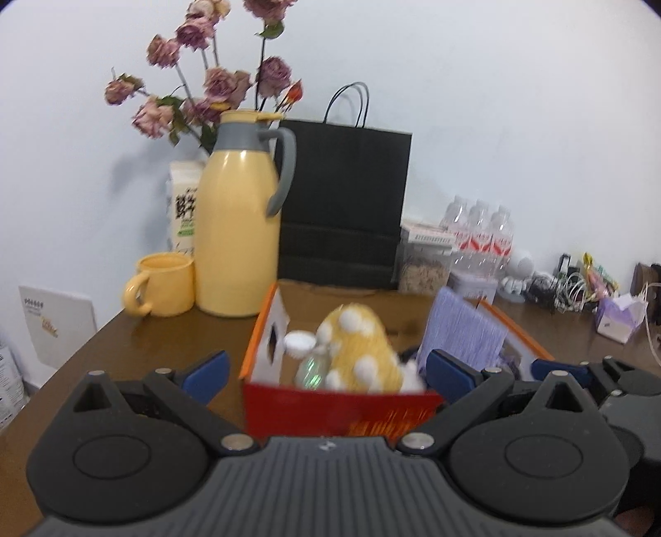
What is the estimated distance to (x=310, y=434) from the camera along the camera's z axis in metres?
0.24

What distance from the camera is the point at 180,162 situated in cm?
49.1

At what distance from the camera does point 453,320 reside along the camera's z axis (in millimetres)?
331

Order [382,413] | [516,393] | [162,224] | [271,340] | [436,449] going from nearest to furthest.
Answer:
[436,449] → [516,393] → [382,413] → [271,340] → [162,224]

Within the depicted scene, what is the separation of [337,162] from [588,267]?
2.657 feet

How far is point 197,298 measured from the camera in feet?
1.54

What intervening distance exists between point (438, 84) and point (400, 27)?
173mm

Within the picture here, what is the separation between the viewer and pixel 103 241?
0.68m

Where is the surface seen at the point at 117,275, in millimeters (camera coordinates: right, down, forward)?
(-584, -2, 707)

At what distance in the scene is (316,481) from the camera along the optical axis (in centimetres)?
4.8

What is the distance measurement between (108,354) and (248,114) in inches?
15.15

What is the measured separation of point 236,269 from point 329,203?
227 mm

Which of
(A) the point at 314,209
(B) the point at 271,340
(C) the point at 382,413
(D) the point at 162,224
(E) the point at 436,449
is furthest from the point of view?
(D) the point at 162,224

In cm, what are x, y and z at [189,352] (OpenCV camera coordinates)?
(-17.8, 9.8, 35.8)

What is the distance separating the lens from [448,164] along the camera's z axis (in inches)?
25.64

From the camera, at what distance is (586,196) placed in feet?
2.18

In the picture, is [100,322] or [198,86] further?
[100,322]

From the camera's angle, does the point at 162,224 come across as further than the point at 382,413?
Yes

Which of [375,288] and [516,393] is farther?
[375,288]

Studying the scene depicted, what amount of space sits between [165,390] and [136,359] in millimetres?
316

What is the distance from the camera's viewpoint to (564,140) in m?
0.62

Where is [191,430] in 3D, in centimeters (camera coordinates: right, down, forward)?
(-3.4, 3.8, 6.3)

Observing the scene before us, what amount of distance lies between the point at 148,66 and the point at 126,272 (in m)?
0.55
